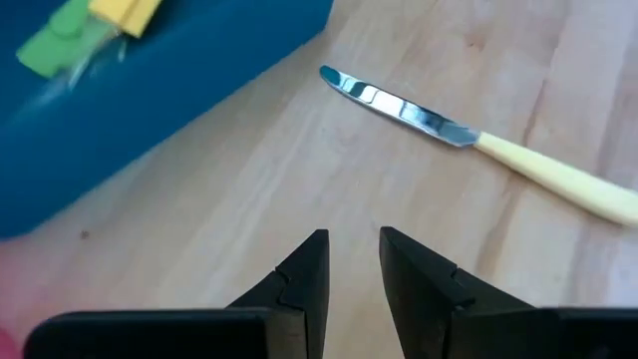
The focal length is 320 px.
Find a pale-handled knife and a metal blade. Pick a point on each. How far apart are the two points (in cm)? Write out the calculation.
Pale-handled knife: at (608, 199), depth ~ 18.3 cm
Metal blade: at (413, 115), depth ~ 19.9 cm
Gap across the image ~ 12.0 cm
Depth gap = 19.9 - 18.3 = 1.6 cm
Total distance = sqrt(gap across the image**2 + depth gap**2) = sqrt(12.0**2 + 1.6**2) = 12.1 cm
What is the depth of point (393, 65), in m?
0.215
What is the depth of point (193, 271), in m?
0.162
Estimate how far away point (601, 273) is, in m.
0.178
